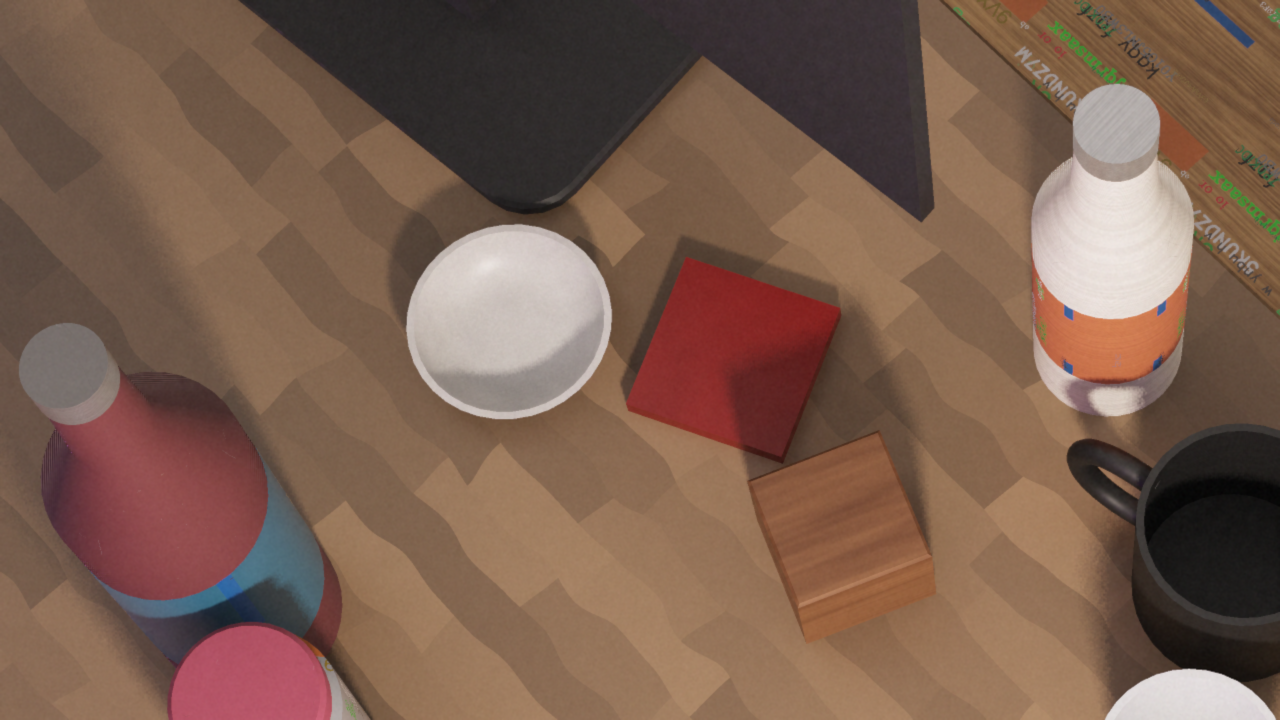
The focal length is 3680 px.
> What's the straight distance from the mug located at x=1201, y=544 over to the block located at x=843, y=536?
A: 0.15 m
B: 0.08 m
A
> Estimate the camera's range to the bottle located at x=171, y=501.
A: 2.14 m
B: 1.29 m
B
> From this vantage point, how far off is the block located at x=843, y=536?
A: 1.42 m
B: 0.71 m
C: 2.85 m
A
